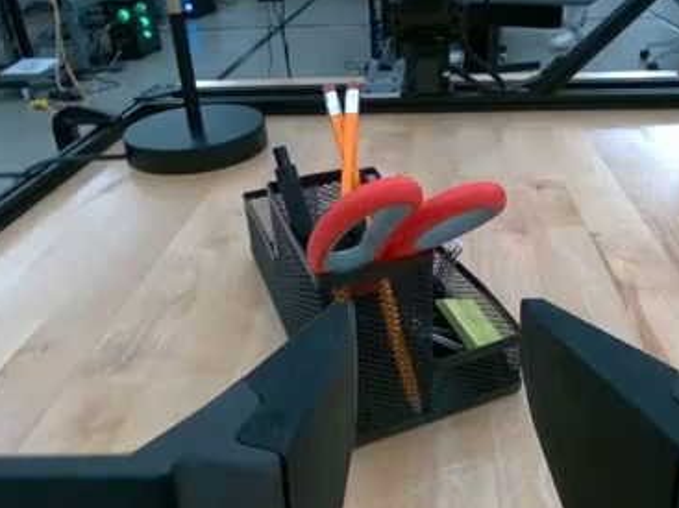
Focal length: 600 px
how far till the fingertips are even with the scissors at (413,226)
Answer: The scissors at (413,226) is 10.3 centimetres ahead.
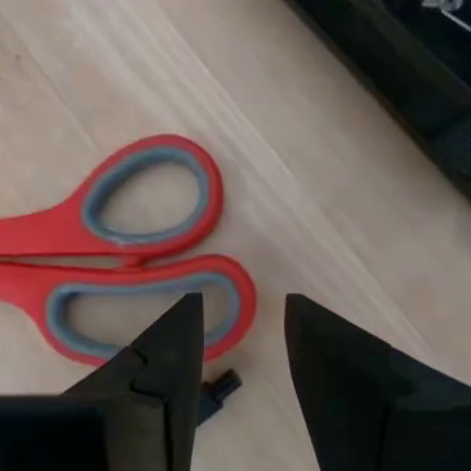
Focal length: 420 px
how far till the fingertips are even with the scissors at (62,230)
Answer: The scissors at (62,230) is 3.5 centimetres ahead.
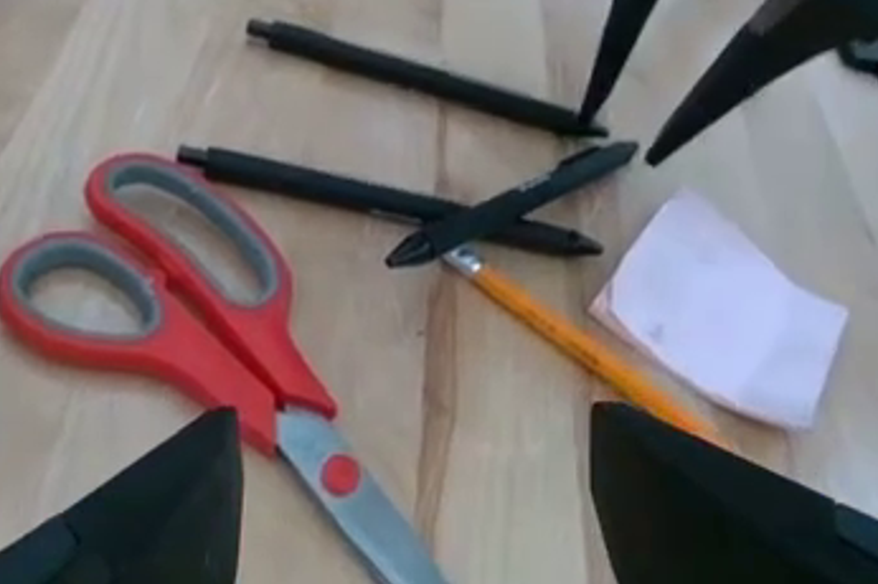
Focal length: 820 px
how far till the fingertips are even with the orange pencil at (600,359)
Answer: The orange pencil at (600,359) is 12.8 centimetres ahead.
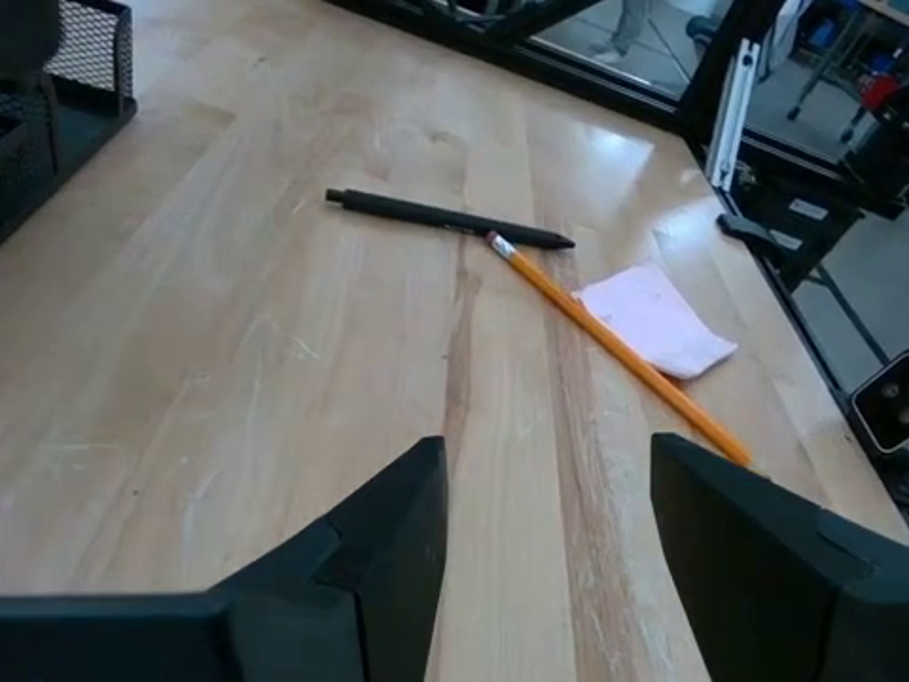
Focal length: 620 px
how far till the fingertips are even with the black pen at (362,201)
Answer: The black pen at (362,201) is 22.7 centimetres ahead.
